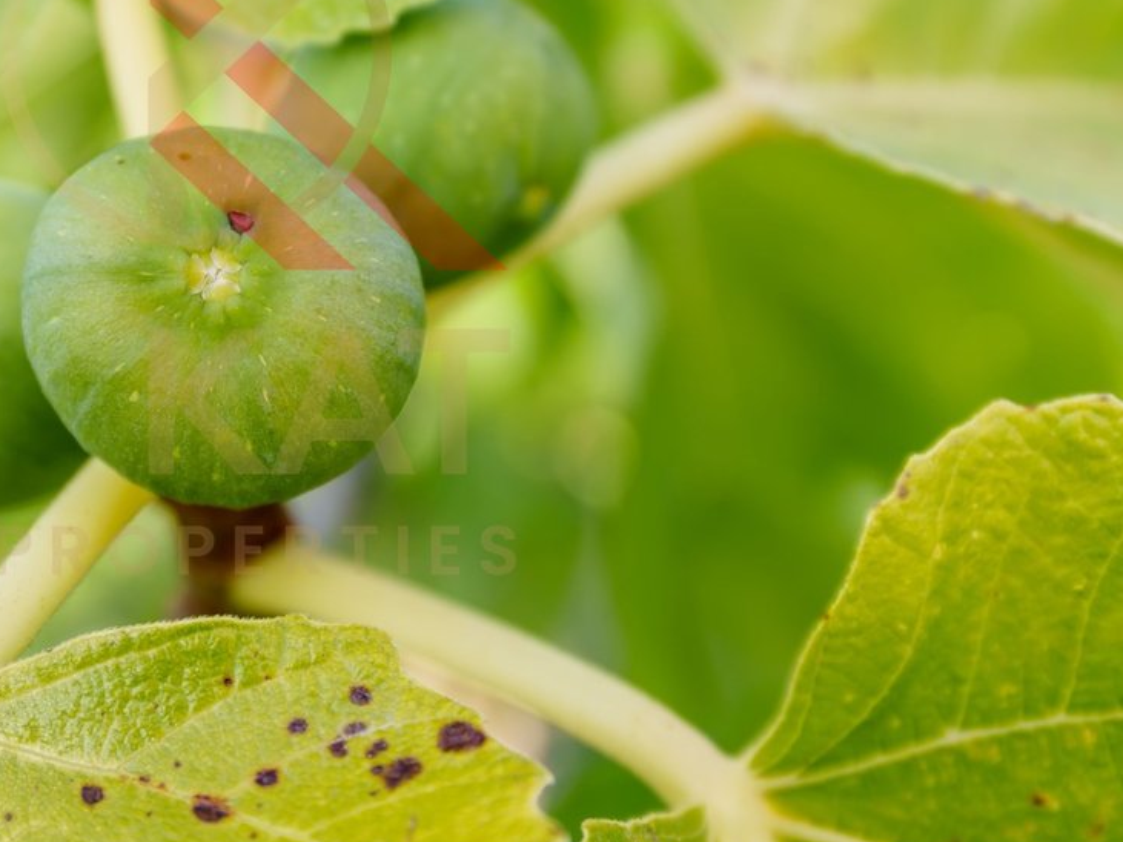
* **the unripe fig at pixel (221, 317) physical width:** 1.4 inches
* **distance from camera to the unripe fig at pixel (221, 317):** 8.2 inches
